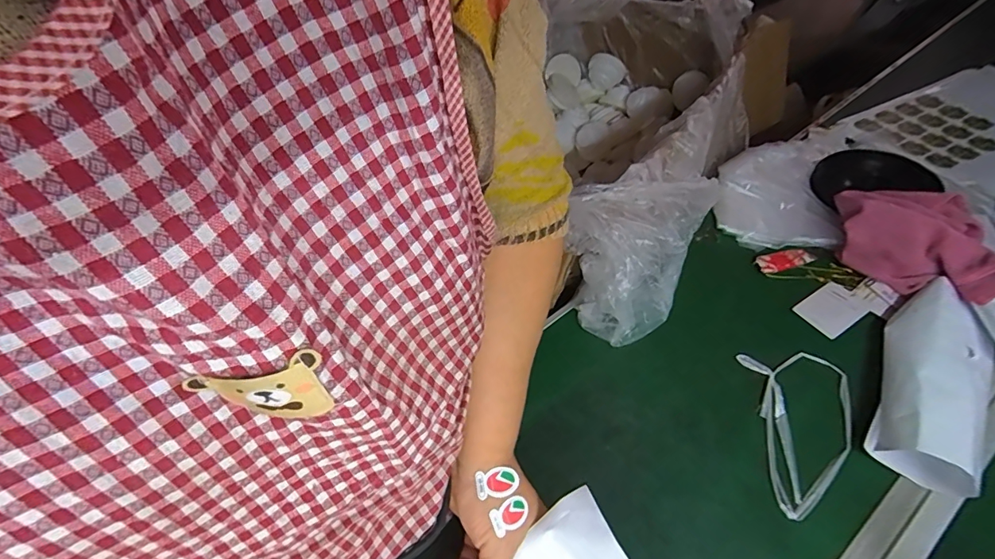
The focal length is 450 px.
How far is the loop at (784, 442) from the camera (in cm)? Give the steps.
Edge pixels: (744, 353), (792, 521)
True size ≈ 16.6 cm
Size in the image = √((792 - 744)² + (521 - 353)²) = 175 px
Depth = focal length · true size / size in the image = 450 · 16.6 / 175 = 42.7 cm
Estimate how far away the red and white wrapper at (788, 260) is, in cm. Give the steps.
Edge pixels: (758, 266), (811, 253)
True size ≈ 6.8 cm
Size in the image = √((811 - 758)² + (266 - 253)²) = 55 px
Depth = focal length · true size / size in the image = 450 · 6.8 / 55 = 55.6 cm
